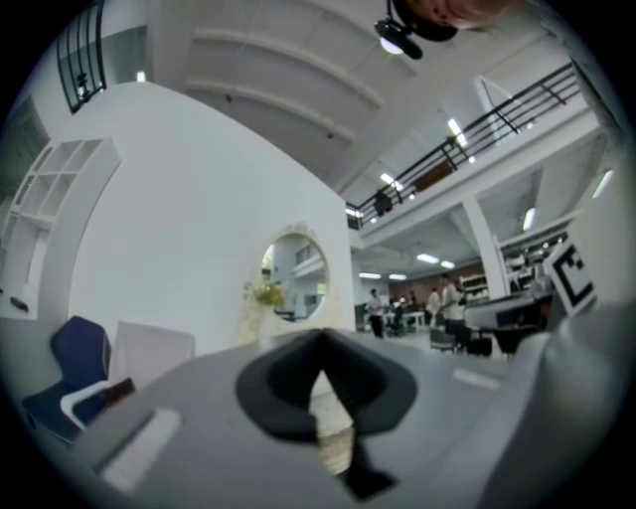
Q1. Range to point (390, 161)? Roughly is fine.
A1. 4473 millimetres

Q2. need distance point (237, 321) to point (216, 189)
Roughly is fine.
A2. 796 millimetres

Q3. I'm wondering how far point (273, 254) is from point (390, 161). Roughly is fine.
A3. 5626 millimetres

Q4. Is point (216, 189) less than 1600 millimetres from the camera? (Y/N)
A4. Y

Q5. What margin of depth does point (317, 142) have over point (328, 229)? Roughly is fine.
A5. 3092 millimetres

Q6. is point (273, 254) nearer to camera compared to point (354, 123)
(Y/N)
A6. Y

Q7. the camera and point (237, 321) more than 1400 millimetres apart? (Y/N)
A7. N

